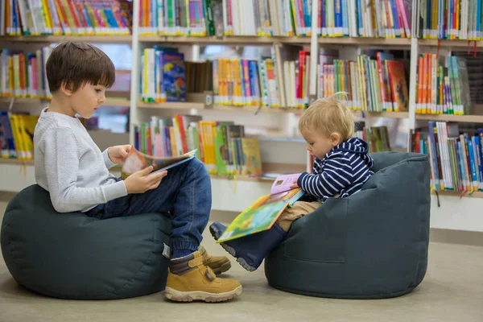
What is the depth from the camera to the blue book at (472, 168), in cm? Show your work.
Edge pixels: (470, 139), (476, 191)
Physical size across the line of sight ~ 27.7 cm
Apparent size = sqrt((476 - 470)**2 + (191 - 139)**2) = 52 px
Focal length ~ 690 px
Depth = focal length * physical size / apparent size = 690 * 27.7 / 52 = 367.6 cm
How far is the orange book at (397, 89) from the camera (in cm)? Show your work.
Edge pixels: (394, 60), (402, 111)
Physical size across the line of sight ~ 29.4 cm
Apparent size = sqrt((402 - 394)**2 + (111 - 60)**2) = 52 px
Depth = focal length * physical size / apparent size = 690 * 29.4 / 52 = 390.1 cm
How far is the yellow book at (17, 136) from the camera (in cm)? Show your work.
Edge pixels: (13, 113), (21, 159)
Physical size across the line of sight ~ 31.6 cm
Apparent size = sqrt((21 - 13)**2 + (159 - 113)**2) = 47 px
Depth = focal length * physical size / apparent size = 690 * 31.6 / 47 = 463.9 cm
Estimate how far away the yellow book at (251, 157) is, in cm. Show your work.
Edge pixels: (251, 137), (252, 176)
Physical size across the line of sight ~ 24.3 cm
Apparent size = sqrt((252 - 251)**2 + (176 - 137)**2) = 39 px
Depth = focal length * physical size / apparent size = 690 * 24.3 / 39 = 429.9 cm
